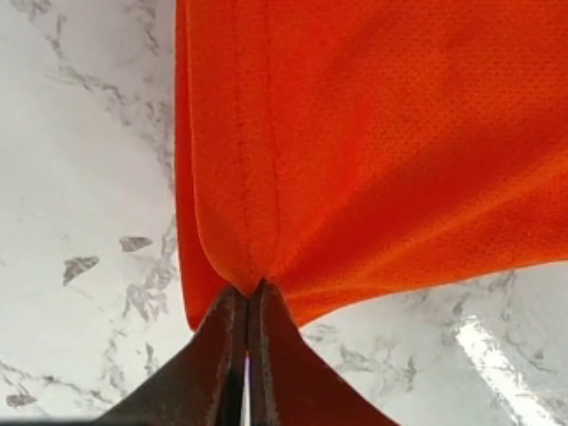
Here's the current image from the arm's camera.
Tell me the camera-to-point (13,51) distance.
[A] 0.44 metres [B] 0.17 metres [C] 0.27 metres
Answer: B
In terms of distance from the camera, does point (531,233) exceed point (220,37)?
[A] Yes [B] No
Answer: A
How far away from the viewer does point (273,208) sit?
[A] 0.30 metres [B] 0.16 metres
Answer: B
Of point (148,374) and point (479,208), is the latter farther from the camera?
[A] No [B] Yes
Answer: A
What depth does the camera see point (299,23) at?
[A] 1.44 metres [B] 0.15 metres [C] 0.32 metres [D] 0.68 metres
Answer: B
